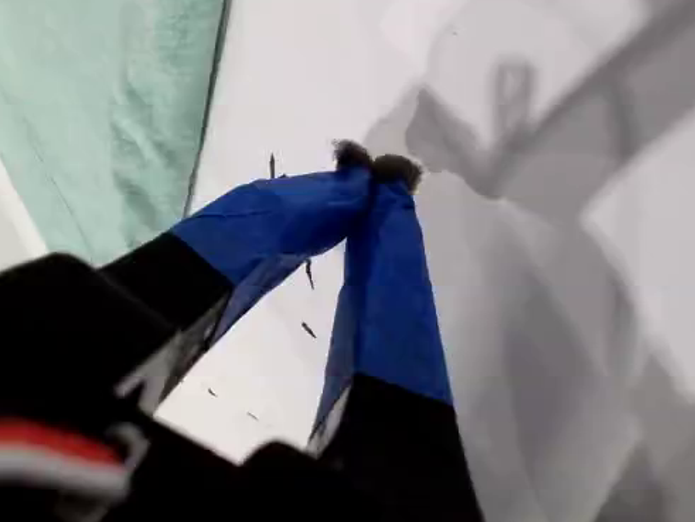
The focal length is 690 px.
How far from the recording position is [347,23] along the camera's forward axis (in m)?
0.154

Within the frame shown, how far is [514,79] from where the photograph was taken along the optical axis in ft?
0.432

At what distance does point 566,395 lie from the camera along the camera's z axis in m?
0.155

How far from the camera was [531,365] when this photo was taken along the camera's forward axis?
0.159 m

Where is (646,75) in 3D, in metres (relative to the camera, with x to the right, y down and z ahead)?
(0.050, -0.031, 0.115)

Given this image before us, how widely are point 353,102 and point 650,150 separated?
70 mm

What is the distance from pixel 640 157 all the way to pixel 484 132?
0.032 m

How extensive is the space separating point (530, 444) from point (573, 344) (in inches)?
1.35

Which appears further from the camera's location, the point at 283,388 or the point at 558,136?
the point at 283,388

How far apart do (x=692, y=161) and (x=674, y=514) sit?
3.06 inches

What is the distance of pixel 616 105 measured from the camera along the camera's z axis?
120 millimetres

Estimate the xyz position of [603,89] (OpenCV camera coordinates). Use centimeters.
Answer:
(4.5, -3.0, 12.0)

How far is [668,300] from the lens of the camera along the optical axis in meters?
0.129

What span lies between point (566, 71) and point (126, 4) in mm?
140

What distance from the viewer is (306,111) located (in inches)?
6.93

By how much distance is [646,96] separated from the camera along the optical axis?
0.116m

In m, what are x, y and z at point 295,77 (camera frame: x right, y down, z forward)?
(-0.013, -0.046, 0.173)

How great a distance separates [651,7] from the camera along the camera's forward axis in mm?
110

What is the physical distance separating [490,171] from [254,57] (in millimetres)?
75

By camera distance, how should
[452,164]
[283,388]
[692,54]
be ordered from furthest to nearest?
[283,388], [452,164], [692,54]

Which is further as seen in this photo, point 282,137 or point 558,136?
point 282,137

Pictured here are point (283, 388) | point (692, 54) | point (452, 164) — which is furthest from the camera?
point (283, 388)
